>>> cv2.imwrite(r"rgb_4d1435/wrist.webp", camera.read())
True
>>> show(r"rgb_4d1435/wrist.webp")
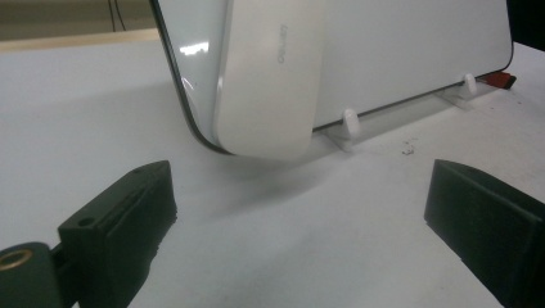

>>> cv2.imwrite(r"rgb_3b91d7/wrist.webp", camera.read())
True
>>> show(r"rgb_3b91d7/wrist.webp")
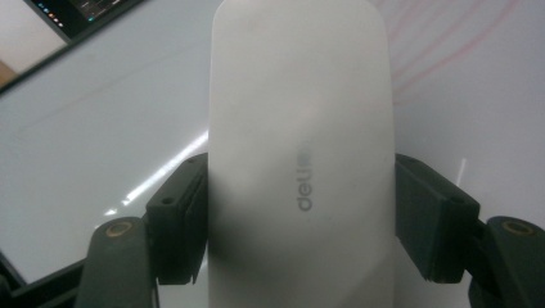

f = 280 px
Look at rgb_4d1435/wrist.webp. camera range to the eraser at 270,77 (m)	0.16
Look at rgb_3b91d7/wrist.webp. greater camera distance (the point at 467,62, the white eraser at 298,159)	point at 467,62
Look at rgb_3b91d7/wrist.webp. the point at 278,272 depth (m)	0.09
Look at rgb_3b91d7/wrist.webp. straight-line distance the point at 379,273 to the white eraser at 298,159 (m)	0.04
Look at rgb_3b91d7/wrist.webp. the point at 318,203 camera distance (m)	0.09
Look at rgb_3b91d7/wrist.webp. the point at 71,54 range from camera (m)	0.11
